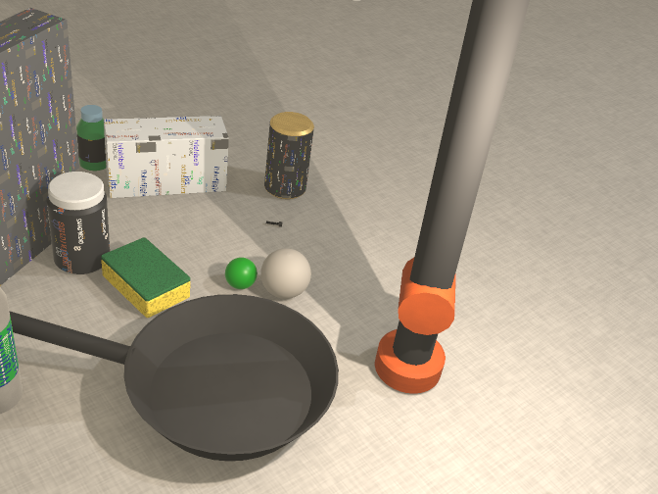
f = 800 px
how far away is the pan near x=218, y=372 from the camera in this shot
96.1 centimeters
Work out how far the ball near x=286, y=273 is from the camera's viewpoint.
103.6 centimeters
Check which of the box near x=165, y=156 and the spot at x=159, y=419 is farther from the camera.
The box near x=165, y=156
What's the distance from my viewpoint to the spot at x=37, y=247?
108.1 centimeters
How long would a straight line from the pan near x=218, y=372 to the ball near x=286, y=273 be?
15.7 centimeters
